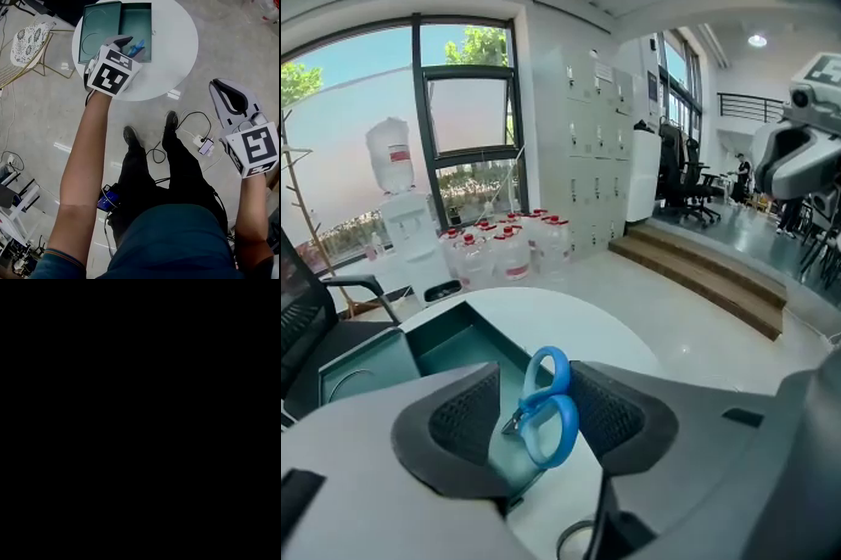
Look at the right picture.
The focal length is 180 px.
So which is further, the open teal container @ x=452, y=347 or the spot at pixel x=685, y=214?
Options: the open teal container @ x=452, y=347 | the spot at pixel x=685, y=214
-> the spot at pixel x=685, y=214
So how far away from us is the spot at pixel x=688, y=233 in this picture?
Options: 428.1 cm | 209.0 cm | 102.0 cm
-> 209.0 cm
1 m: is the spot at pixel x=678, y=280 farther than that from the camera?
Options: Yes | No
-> Yes
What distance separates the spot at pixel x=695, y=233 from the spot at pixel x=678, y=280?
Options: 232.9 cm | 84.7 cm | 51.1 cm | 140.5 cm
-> 84.7 cm
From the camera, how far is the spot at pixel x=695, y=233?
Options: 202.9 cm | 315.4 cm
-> 202.9 cm
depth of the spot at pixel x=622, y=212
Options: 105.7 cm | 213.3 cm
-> 213.3 cm
